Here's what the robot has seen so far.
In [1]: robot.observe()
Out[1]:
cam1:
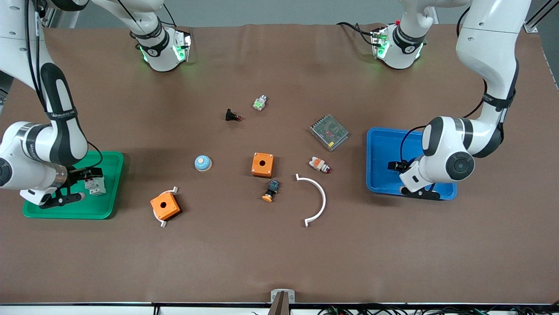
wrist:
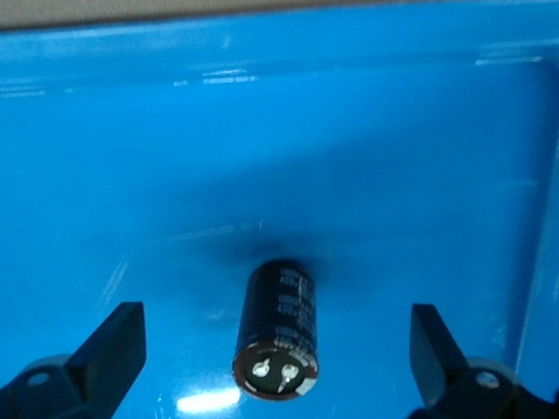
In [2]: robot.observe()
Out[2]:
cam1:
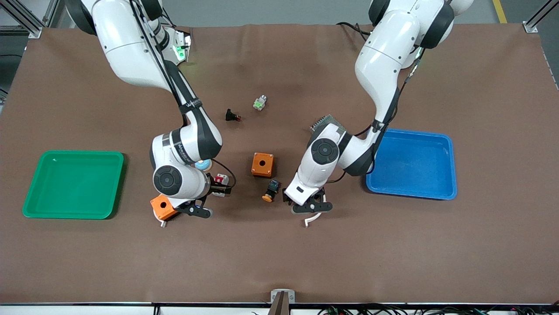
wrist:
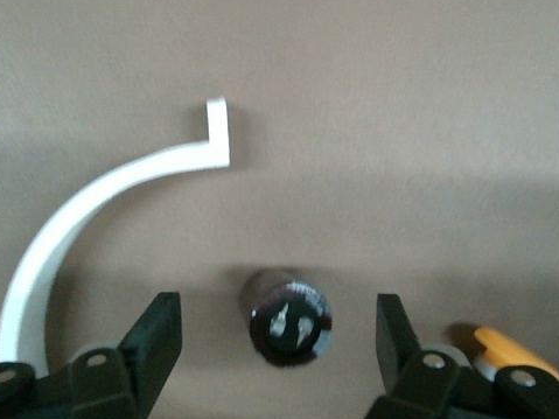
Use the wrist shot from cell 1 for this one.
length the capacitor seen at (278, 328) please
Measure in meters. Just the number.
0.052

